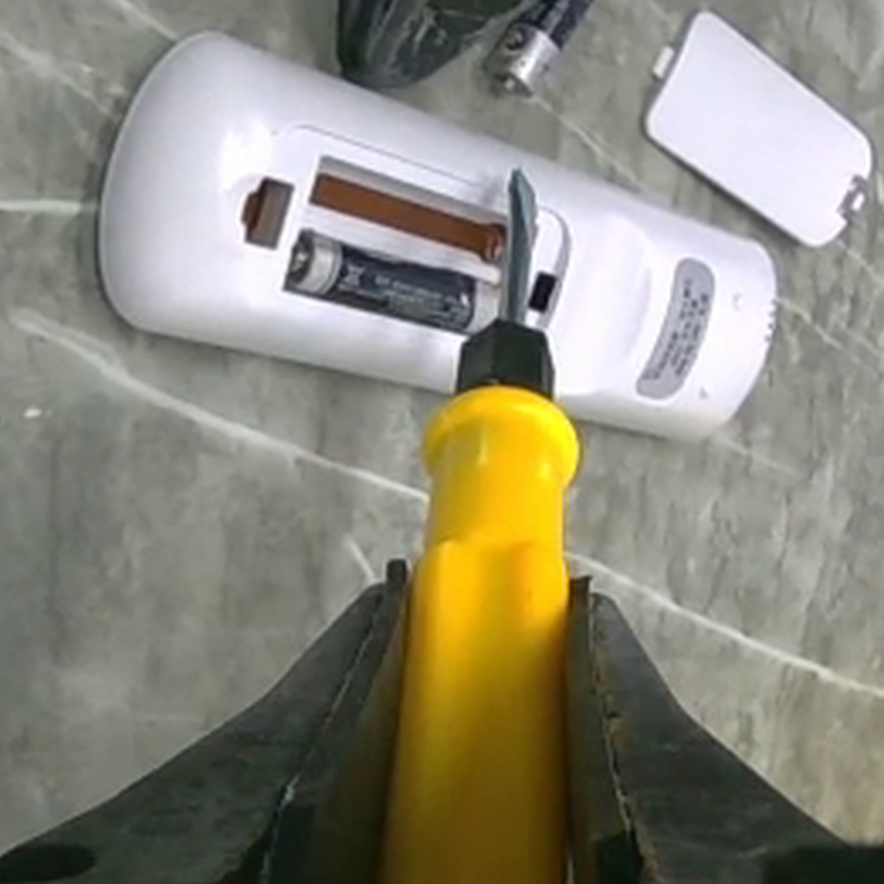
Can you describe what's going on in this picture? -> A gripper is holding a yellow-handled screwdriver over a white remote control whose battery compartment is open. One battery is in place and the slot beside it is empty. The cover lies off to the side, and another battery is near the top of the view, by a dark object.
Which has the lower depth value, the remote control seen at (191, 218) or the white cover seen at (756, 127)? -> The remote control.
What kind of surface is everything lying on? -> Everything is lying on a flat, grey surface that looks like marble or stone.
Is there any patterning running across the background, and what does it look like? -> Yes, pale, thin streaks like marble veins run across the mottled grey background.
How wide do my fingers need to spread to hold the white cover seen at (756, 127) in inches? -> 1.1 inches.
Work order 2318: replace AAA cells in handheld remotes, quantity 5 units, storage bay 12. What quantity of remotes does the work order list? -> 5 units
